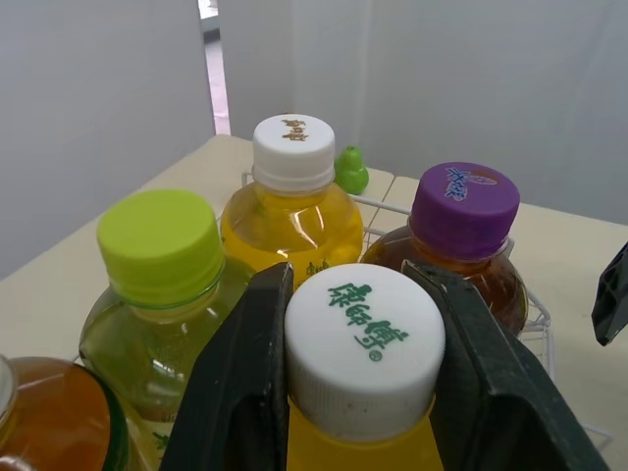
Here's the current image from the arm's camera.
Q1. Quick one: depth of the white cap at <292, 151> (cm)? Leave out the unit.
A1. 13.8

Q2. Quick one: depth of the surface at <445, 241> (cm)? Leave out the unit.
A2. 12.1

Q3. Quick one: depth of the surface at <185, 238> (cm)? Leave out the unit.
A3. 10.2

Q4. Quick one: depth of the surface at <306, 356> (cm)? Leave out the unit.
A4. 6.8

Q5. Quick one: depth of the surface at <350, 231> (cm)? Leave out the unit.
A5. 16.8

